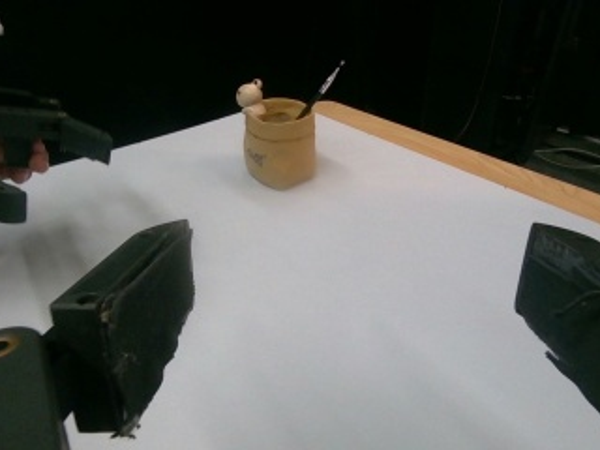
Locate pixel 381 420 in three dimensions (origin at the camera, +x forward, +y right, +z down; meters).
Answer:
(0.227, 0.046, 0.110)

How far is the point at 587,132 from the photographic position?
193.7 cm

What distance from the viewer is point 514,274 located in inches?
12.49

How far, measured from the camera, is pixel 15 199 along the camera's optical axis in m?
0.235

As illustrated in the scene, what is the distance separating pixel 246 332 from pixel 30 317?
16.2 cm

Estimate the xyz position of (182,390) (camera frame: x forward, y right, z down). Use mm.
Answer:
(250, -71, 101)

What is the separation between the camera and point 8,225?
0.407 metres

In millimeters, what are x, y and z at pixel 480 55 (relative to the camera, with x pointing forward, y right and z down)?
(1330, 605, -566)

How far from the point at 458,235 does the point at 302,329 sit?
0.174m

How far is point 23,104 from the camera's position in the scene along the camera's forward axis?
314mm

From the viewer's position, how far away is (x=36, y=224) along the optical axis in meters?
0.408

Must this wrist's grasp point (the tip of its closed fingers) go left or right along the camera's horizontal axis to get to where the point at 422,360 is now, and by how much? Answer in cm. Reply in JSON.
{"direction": "right", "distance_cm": 6.6}

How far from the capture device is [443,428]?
22.1cm

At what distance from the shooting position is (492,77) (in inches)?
54.05

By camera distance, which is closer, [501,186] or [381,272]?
[381,272]

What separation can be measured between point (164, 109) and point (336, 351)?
860 millimetres

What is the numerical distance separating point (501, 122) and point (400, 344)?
1.602 meters

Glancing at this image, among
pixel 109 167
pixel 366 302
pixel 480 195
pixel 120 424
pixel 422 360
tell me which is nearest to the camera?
pixel 120 424

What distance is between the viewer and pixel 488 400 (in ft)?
0.763

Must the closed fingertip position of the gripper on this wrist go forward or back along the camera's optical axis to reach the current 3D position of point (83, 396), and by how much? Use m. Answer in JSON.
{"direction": "back", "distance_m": 0.044}

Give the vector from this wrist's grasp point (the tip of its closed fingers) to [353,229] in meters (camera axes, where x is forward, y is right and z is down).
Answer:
(0.266, 0.037, -0.002)

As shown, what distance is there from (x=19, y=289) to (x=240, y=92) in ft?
0.865

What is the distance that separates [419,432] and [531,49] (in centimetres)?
185.6

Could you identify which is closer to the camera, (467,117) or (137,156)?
(137,156)

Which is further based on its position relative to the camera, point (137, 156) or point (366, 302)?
point (137, 156)

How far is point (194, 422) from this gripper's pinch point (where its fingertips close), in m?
0.177

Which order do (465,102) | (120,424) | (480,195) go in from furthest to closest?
(465,102) > (480,195) > (120,424)
